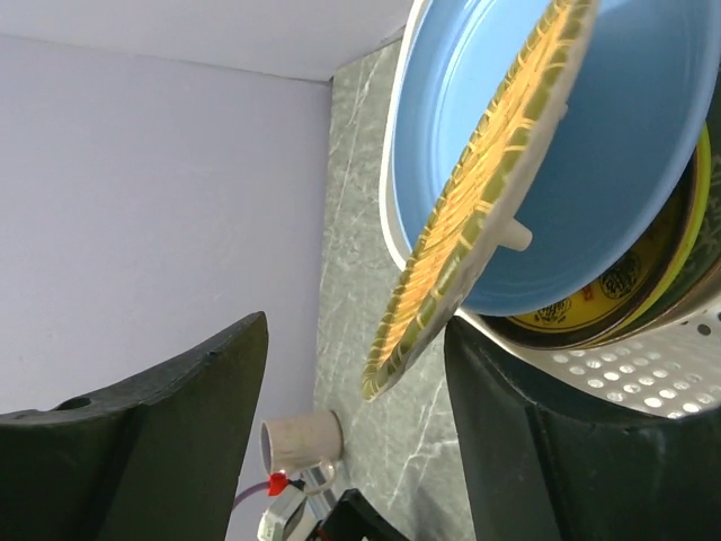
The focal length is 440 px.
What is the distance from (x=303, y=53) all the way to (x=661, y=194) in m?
0.60

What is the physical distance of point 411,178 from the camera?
28.8 centimetres

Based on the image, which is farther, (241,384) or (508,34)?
(508,34)

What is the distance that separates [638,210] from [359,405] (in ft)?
1.84

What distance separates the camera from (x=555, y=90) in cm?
9.8

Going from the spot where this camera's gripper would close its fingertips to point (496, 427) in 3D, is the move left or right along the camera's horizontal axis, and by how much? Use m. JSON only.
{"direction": "right", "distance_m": 0.030}

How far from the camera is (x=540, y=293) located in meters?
0.18

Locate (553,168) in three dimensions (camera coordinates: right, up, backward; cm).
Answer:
(8.0, 4.3, -19.2)

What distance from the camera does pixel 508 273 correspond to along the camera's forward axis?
0.650 feet

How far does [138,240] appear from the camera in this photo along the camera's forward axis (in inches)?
27.19

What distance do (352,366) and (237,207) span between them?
0.33 meters

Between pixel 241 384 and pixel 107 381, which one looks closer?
pixel 241 384

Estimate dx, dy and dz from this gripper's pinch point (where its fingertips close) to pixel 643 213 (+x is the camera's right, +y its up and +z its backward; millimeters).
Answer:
(99, 37, -1)

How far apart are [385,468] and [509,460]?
1.822ft

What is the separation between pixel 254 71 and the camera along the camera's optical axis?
0.71m

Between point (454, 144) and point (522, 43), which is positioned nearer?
point (522, 43)

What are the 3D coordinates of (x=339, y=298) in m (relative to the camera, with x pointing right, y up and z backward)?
(-0.048, -0.048, -0.717)

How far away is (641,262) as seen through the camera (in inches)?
7.24

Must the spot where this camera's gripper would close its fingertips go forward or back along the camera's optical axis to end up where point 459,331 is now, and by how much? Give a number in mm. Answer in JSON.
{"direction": "back", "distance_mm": 26}

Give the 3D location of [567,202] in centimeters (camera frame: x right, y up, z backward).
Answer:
(8.2, 2.7, -18.2)

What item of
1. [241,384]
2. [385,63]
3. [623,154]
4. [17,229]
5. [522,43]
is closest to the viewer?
[241,384]

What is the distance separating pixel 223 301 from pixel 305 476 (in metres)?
0.32

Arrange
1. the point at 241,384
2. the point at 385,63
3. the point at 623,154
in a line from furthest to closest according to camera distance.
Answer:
the point at 385,63
the point at 623,154
the point at 241,384

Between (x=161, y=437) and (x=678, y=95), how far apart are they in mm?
178

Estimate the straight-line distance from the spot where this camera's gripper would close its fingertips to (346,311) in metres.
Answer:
0.55

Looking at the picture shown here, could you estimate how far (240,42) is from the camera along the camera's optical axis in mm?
601

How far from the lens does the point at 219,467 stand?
0.336 ft
